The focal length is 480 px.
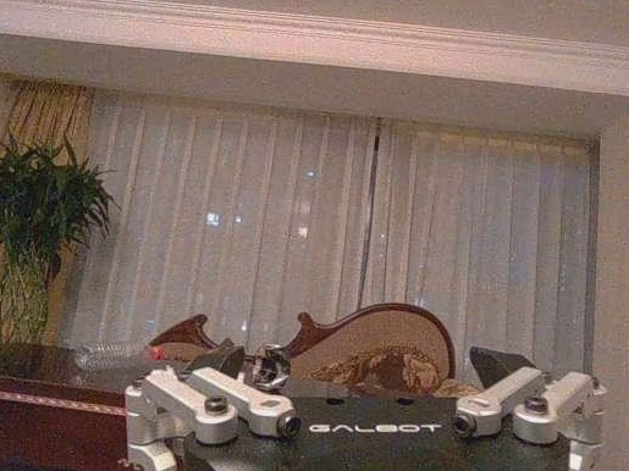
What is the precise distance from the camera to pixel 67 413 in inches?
35.53

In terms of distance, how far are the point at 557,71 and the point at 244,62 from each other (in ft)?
5.46

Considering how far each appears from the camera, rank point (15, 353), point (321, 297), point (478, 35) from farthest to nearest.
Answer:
1. point (321, 297)
2. point (478, 35)
3. point (15, 353)

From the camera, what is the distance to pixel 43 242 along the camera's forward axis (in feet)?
8.64

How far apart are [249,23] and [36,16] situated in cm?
119.7

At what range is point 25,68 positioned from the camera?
10.536ft

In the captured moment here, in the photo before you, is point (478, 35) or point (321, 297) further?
point (321, 297)

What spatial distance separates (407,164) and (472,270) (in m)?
0.87

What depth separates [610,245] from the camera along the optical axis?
8.310 ft

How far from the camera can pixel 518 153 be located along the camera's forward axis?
3.34 meters

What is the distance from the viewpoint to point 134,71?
3023mm

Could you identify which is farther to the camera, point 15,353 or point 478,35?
point 478,35

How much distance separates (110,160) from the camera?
348.2 centimetres

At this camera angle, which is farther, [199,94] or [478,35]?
[199,94]

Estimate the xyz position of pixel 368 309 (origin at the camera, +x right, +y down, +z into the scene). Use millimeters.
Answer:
(298, 405, 2603)

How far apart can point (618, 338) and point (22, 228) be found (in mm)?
3116

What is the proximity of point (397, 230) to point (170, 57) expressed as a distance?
177.1 cm

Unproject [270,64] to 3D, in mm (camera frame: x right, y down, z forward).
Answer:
(-235, -937, 2637)

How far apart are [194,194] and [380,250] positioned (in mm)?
1352

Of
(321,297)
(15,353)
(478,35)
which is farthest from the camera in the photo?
(321,297)

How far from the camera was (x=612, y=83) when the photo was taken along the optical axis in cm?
240.0

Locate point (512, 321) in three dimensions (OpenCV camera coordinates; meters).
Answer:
(1.324, 0.575, 3.118)

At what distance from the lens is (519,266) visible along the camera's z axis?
317.2 cm
